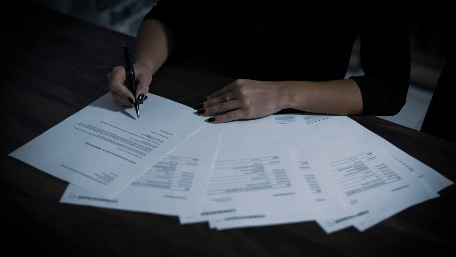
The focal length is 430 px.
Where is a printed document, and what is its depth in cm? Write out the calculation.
Location: (110, 142)
Opposite edges: (12, 156), (202, 119)
Apparent span = sqrt((202 - 12)^2 + (156 - 119)^2) = 194 px
Physical span ≈ 30.5 cm
Distance = focal length * physical span / apparent span = 430 * 30.5 / 194 = 67.6 cm
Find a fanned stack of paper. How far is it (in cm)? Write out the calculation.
Location: (230, 167)
Opposite edges: (13, 151), (450, 184)
Apparent span = sqrt((450 - 13)^2 + (184 - 151)^2) = 438 px
Physical span ≈ 66.7 cm
Distance = focal length * physical span / apparent span = 430 * 66.7 / 438 = 65.5 cm
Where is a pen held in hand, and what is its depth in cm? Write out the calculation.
Location: (131, 75)
Opposite edges: (124, 42), (138, 117)
Apparent span = sqrt((138 - 124)^2 + (117 - 42)^2) = 76 px
Physical span ≈ 13.7 cm
Distance = focal length * physical span / apparent span = 430 * 13.7 / 76 = 77.5 cm
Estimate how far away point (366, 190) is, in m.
0.636
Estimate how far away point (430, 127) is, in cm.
89.8
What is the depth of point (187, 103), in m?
0.788
